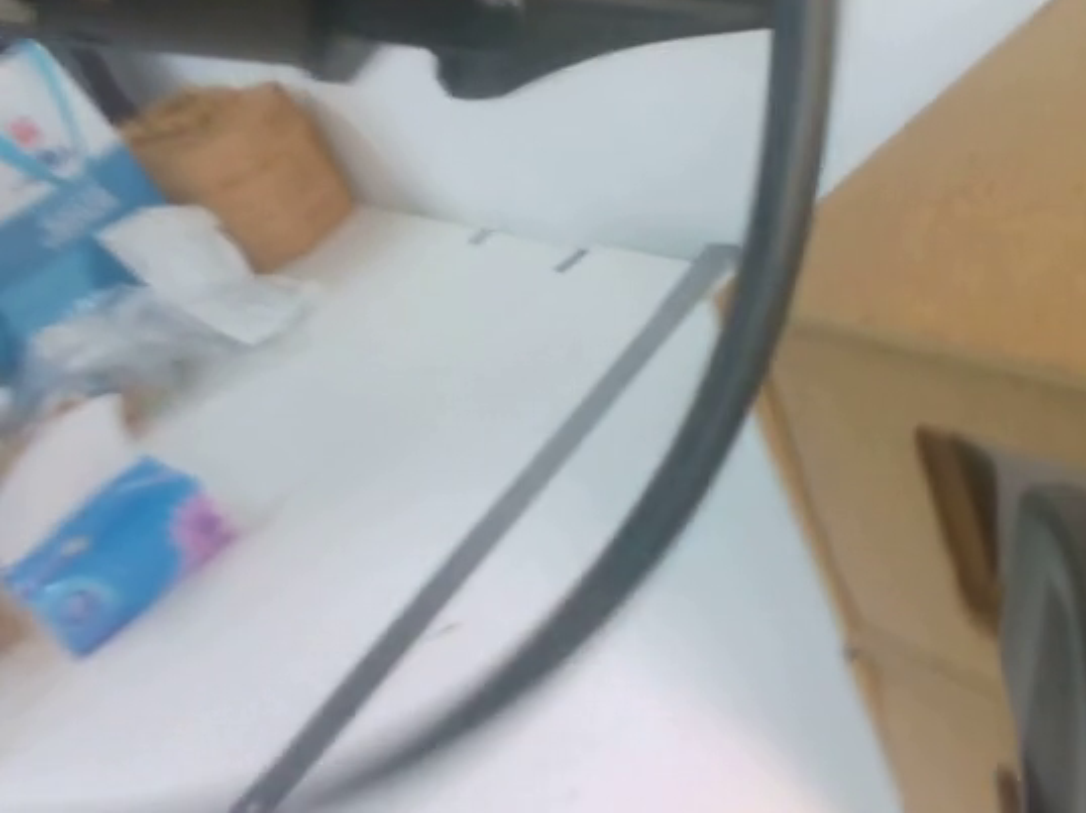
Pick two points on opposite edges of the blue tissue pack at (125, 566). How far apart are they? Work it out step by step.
Physical size ≈ 8.2 cm
Edges: (81, 509), (153, 601)
Size in the image = √((153 − 81)² + (601 − 509)²) = 117 px
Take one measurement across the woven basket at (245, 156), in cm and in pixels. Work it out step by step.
Physical size ≈ 15.5 cm
Edges: (198, 203), (310, 119)
Size in the image = √((310 − 198)² + (203 − 119)²) = 140 px
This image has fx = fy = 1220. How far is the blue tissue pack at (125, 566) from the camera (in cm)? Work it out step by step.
Distance from the camera = focal length × physical size / size in the image = 1220 × 8.2 / 117 = 85.5 cm
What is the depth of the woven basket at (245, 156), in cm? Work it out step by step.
Distance from the camera = focal length × physical size / size in the image = 1220 × 15.5 / 140 = 135.1 cm
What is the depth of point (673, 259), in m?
1.02
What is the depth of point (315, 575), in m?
0.82
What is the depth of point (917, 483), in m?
0.31
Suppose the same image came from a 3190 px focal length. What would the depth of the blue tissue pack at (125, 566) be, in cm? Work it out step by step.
Distance from the camera = focal length × physical size / size in the image = 3190 × 8.2 / 117 = 223.6 cm
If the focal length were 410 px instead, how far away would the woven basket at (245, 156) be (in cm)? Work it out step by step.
Distance from the camera = focal length × physical size / size in the image = 410 × 15.5 / 140 = 45.4 cm
